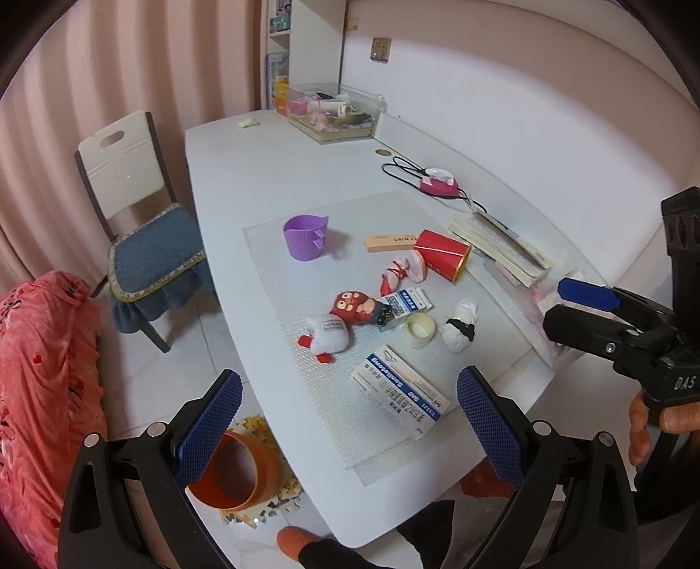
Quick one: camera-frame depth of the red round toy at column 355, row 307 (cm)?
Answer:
31.9 cm.
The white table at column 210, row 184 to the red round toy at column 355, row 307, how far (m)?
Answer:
0.492 m.
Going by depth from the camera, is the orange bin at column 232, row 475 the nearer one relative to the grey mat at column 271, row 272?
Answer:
Nope.
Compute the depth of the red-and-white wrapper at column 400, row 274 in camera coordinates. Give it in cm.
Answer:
38.9 cm.
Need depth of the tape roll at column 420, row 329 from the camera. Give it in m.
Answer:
0.339 m.
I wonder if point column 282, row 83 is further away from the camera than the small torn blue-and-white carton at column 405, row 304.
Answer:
Yep.
